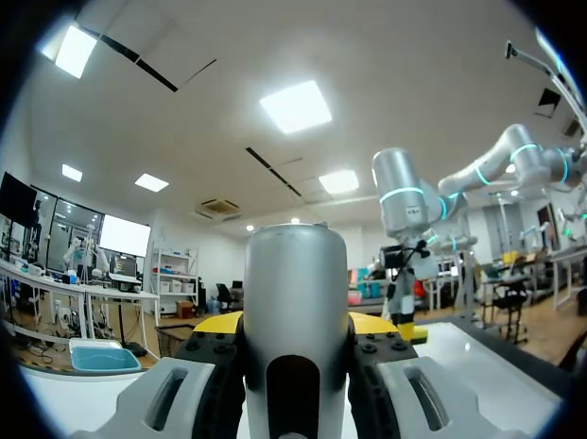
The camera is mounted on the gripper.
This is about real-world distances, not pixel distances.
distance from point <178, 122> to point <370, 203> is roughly 3.88 metres
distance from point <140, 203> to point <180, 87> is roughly 3.66 metres
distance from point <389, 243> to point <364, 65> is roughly 4.49 metres
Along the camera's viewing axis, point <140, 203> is 3.85 metres out.
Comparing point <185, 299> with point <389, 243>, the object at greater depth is point <389, 243>.
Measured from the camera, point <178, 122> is 1.90 metres away.
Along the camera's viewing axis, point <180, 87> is 1.44 metres out.
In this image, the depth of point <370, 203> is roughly 4.15 metres.
